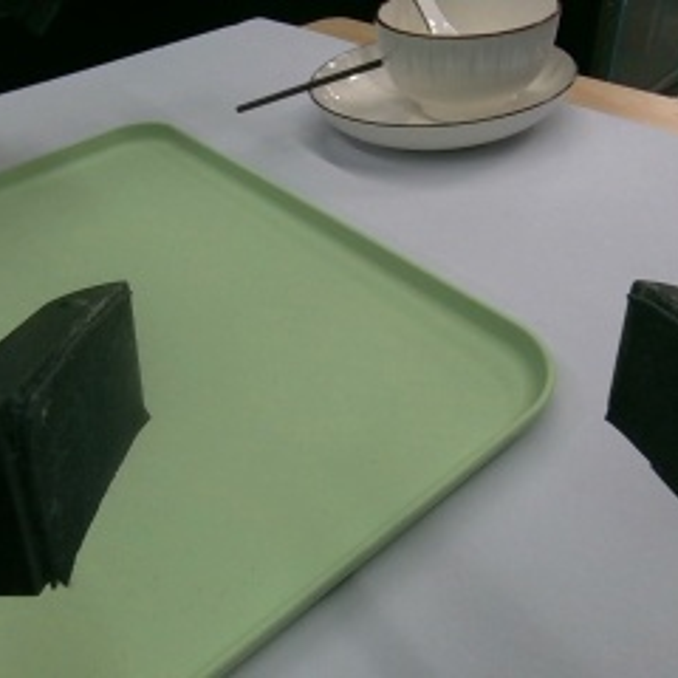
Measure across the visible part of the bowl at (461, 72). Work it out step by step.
Physical size: about 9.7 cm
Opposite edges: (385, 60), (546, 60)
Size in the image = 546 - 385 = 161 px
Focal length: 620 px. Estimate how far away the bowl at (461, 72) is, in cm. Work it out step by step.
Distance = focal length * physical size / size in the image = 620 * 9.7 / 161 = 37.4 cm
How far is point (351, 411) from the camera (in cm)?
23.8
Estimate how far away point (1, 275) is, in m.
0.335
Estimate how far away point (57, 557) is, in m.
0.073
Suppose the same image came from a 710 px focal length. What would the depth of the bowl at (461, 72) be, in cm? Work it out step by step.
Distance = focal length * physical size / size in the image = 710 * 9.7 / 161 = 42.8 cm
